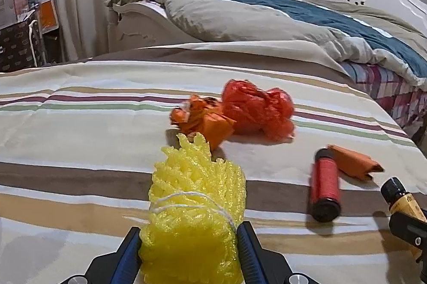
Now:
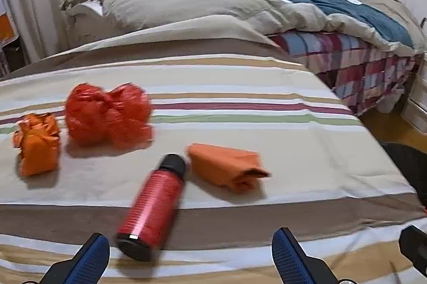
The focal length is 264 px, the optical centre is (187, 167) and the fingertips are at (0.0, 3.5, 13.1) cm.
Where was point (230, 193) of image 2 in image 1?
[359, 181]
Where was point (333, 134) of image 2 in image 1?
[403, 151]
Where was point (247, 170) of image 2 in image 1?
[374, 165]
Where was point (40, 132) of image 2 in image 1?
[218, 113]
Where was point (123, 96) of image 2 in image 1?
[279, 98]
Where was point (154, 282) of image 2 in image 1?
[334, 237]
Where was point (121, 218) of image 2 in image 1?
[300, 192]
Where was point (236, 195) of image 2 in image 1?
[362, 183]
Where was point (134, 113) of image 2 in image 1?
[287, 113]
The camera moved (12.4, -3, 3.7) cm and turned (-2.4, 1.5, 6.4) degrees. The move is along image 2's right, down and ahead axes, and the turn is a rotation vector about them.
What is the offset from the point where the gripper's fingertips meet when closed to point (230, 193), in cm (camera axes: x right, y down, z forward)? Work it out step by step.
Same point in image 1: (359, 181)
Lens distortion: too large to triangulate
Estimated depth: about 17.2 cm
Right of the camera = (x - centre x) * depth / focal length = (230 - 187) * 17.2 / 264 = 2.8 cm
Down from the camera = (y - centre y) * depth / focal length = (193 - 167) * 17.2 / 264 = 1.7 cm
Offset = (right, down, depth) - fingertips = (2.8, 1.7, 17.2) - (0.0, 3.5, 13.1) = (2.8, -1.8, 4.1) cm
Between the fingers? no
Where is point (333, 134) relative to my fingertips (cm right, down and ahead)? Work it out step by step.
Same point in image 1: (403, 151)
Lens distortion: too large to triangulate
Estimated depth: about 21.6 cm
Right of the camera: about 13.5 cm
Down from the camera: about -3.0 cm
Offset = (right, down, depth) - fingertips = (13.5, -3.0, 21.6) - (0.0, 3.5, 13.1) = (13.5, -6.5, 8.5) cm
Between the fingers? no
